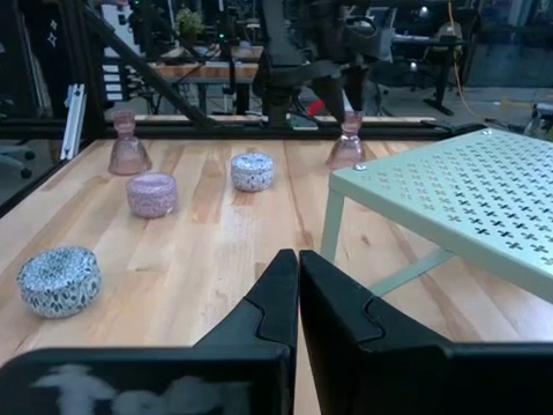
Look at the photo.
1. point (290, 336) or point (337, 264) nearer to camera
point (290, 336)
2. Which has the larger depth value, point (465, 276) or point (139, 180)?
point (139, 180)
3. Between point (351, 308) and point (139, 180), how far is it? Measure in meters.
0.438
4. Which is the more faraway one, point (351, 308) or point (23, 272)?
point (23, 272)
